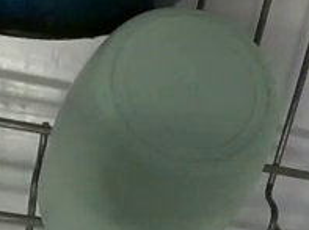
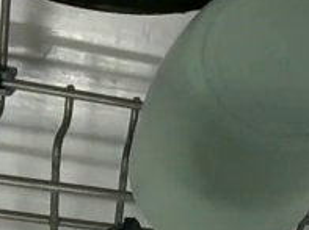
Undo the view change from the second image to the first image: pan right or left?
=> left
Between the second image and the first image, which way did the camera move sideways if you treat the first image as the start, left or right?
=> left
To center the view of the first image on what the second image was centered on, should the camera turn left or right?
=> left
